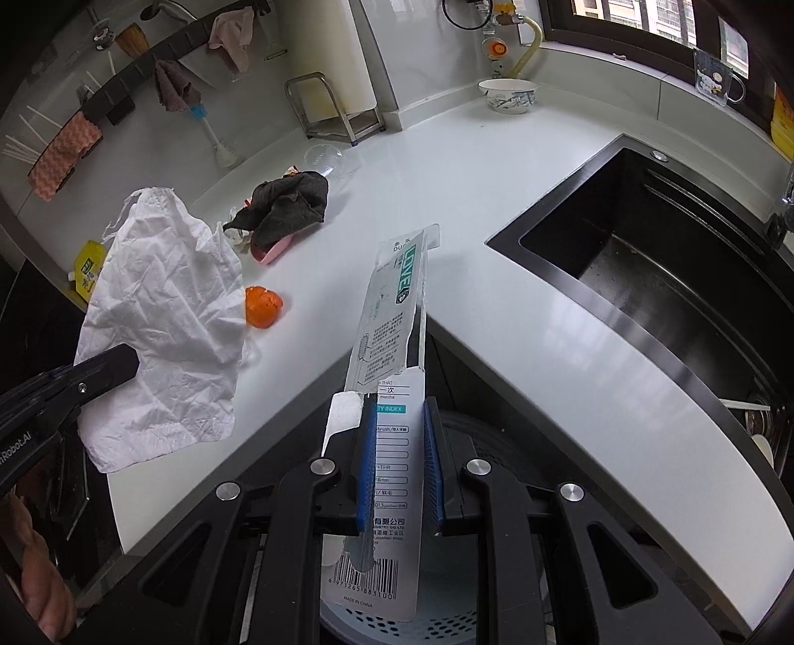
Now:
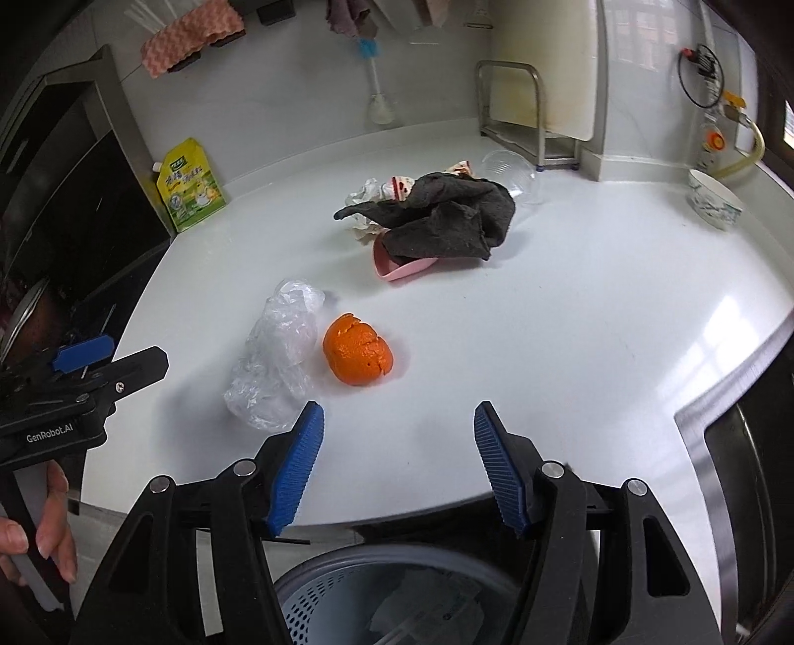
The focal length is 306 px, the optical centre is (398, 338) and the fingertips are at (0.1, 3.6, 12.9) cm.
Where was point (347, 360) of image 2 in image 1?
[254, 309]
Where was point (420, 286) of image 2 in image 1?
[288, 257]
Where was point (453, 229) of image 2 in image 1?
[289, 213]
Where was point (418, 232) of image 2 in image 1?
[270, 224]
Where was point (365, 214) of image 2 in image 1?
[233, 226]
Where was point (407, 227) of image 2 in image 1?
[262, 225]
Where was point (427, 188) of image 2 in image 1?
[261, 192]
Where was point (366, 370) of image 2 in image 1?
[267, 310]
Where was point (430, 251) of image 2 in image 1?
[282, 232]
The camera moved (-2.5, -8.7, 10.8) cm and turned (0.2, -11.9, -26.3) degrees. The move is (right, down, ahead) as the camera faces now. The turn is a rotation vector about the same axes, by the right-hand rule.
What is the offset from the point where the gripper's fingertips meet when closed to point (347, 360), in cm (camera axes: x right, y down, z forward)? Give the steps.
In image 1: (254, 309)
Lens distortion: too large to triangulate
Depth ≈ 18.9 cm
Right of the camera = (x - centre x) · depth / focal length = (347 - 398) · 18.9 / 306 = -3.1 cm
Down from the camera = (y - centre y) · depth / focal length = (360 - 338) · 18.9 / 306 = 1.4 cm
Offset = (right, down, depth) - fingertips = (-3.1, 1.4, 18.9) - (0.1, 3.6, 12.9) = (-3.2, -2.2, 6.0) cm
Is that point where the fingertips would close? no
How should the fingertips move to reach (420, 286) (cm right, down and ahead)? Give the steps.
In image 1: (288, 257)
Lens distortion: too large to triangulate
Depth ≈ 25.7 cm
Right of the camera = (x - centre x) · depth / focal length = (420 - 398) · 25.7 / 306 = 1.8 cm
Down from the camera = (y - centre y) · depth / focal length = (286 - 338) · 25.7 / 306 = -4.4 cm
Offset = (right, down, depth) - fingertips = (1.8, -4.4, 25.7) - (0.1, 3.6, 12.9) = (1.7, -8.0, 12.8) cm
Is that point where the fingertips would close? no
